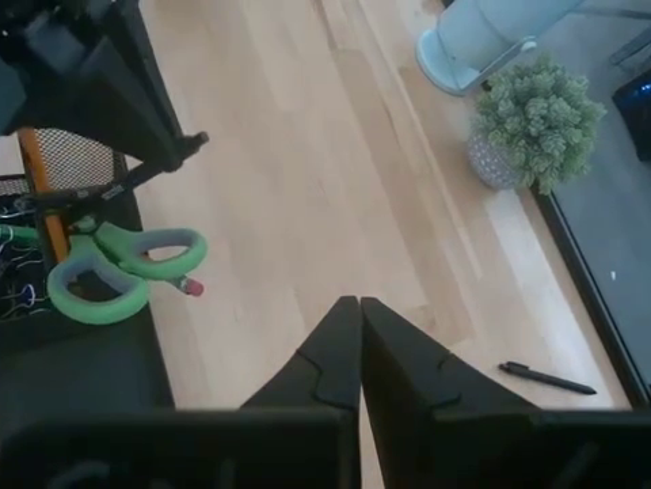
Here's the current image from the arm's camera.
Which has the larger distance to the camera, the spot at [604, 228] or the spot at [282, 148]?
the spot at [604, 228]
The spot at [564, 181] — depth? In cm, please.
49.8 centimetres
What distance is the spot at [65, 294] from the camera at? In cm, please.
20.3 centimetres
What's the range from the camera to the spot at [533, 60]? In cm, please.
49.4 centimetres
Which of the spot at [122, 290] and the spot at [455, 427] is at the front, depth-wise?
the spot at [455, 427]
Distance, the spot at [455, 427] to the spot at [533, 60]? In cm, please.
54.5 centimetres
